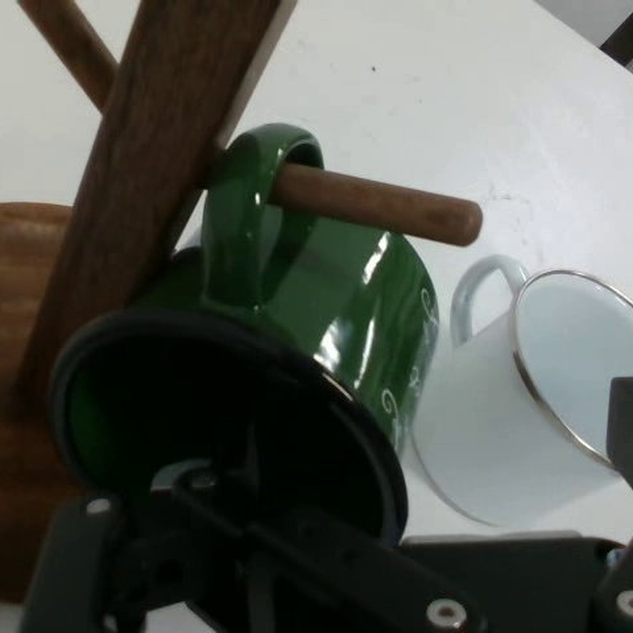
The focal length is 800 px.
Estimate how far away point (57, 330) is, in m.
0.236
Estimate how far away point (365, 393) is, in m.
0.169
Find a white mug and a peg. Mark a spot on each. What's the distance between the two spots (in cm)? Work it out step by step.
White mug: at (561, 384), depth ~ 34.5 cm
Peg: at (383, 209), depth ~ 16.3 cm
Gap across the image ~ 10.9 cm
Depth gap = 34.5 - 16.3 = 18.2 cm
Straight-line distance = sqrt(gap across the image**2 + depth gap**2) = sqrt(10.9**2 + 18.2**2) = 21.2 cm
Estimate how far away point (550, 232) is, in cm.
46.5
